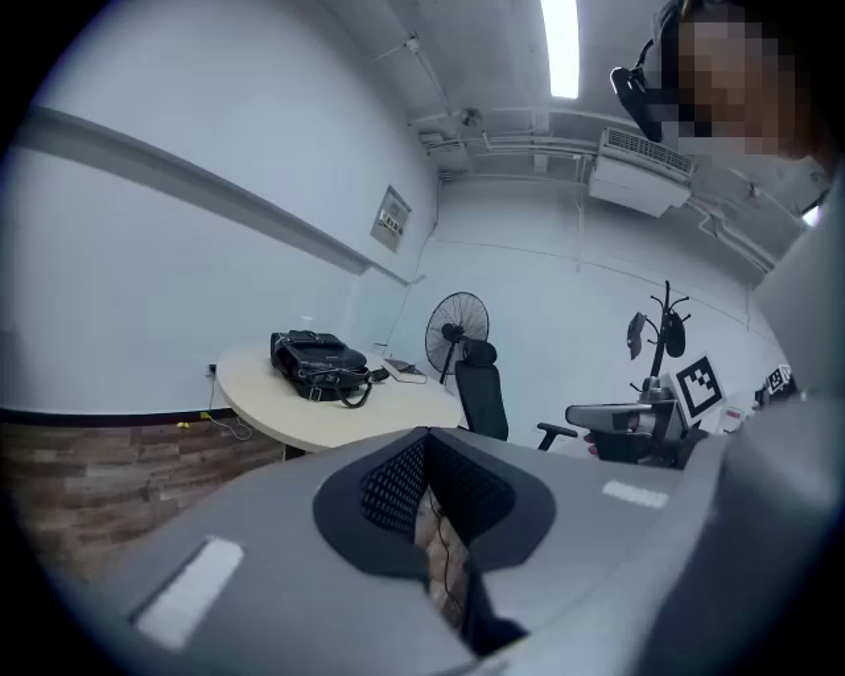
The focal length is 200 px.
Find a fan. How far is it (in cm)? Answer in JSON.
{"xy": [458, 317], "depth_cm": 183.7}
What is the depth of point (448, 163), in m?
2.045
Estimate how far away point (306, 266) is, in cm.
131.7
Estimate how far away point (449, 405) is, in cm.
76.6
